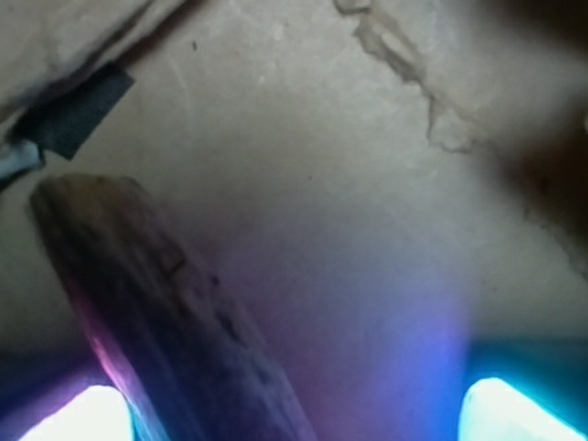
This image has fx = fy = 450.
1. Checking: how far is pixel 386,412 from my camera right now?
~0.061 m
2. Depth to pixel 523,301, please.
~0.060 m
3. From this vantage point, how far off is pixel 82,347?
~0.060 m
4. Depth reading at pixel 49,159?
~0.055 m
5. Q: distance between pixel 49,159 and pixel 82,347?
~0.026 m
